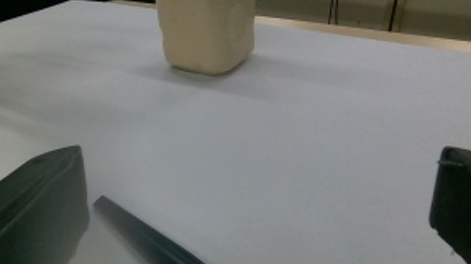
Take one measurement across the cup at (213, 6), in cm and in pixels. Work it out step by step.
True size ~ 9.8 cm
Edges: (156, 6), (255, 6)
Apparent size = 255 - 156 = 99 px
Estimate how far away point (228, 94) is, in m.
0.331
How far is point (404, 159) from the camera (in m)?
0.240
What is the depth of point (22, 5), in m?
1.026
